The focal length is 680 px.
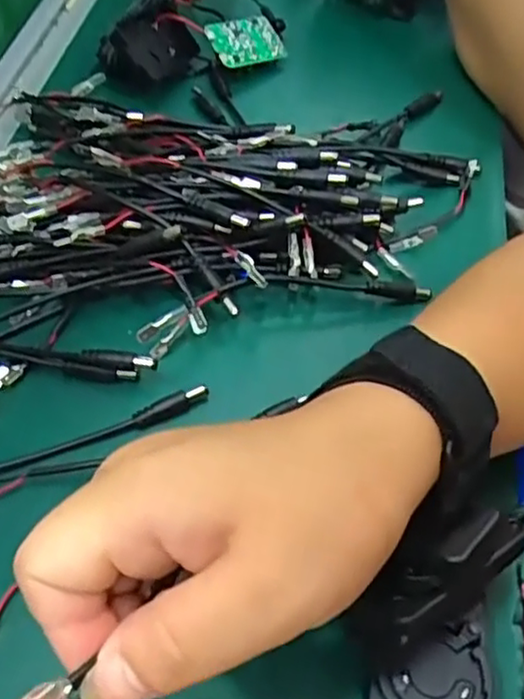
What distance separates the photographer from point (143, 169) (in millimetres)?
353

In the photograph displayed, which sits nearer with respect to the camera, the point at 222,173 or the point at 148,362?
the point at 148,362

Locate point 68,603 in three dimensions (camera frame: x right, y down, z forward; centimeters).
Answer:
(-4.6, 6.0, 16.0)

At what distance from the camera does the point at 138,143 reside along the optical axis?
382 mm

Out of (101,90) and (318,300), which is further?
(101,90)

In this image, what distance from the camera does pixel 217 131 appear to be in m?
0.374

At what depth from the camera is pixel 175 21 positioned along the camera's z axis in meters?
0.444

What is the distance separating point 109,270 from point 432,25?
1.110 feet

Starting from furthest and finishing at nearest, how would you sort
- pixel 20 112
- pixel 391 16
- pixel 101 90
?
pixel 391 16 > pixel 101 90 > pixel 20 112

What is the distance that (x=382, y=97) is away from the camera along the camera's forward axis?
0.521m

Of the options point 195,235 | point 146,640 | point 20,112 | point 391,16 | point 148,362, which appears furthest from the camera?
point 391,16

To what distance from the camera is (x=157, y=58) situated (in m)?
0.445

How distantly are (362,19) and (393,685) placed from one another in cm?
46.0

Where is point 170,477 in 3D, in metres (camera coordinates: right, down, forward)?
(-0.022, 0.030, 0.160)

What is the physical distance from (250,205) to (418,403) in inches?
6.94

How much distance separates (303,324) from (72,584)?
206 millimetres

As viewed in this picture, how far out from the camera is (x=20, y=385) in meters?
0.309

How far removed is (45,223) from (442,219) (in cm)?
21.7

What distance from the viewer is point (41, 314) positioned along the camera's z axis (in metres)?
0.332

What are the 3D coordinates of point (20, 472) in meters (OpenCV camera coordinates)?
(-0.101, 0.052, 0.282)

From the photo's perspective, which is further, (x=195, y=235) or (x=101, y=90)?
(x=101, y=90)

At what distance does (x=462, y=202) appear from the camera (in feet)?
1.264

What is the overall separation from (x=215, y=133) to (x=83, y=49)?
0.177m
